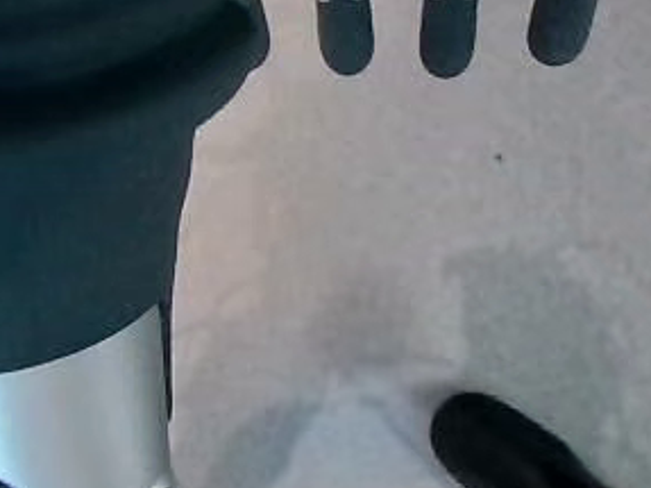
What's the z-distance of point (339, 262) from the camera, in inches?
about 23.2 inches
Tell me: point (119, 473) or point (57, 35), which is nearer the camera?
point (57, 35)
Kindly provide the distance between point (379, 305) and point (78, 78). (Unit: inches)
about 20.3 inches
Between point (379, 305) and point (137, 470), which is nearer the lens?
point (137, 470)
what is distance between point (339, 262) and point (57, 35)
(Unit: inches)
about 20.8 inches
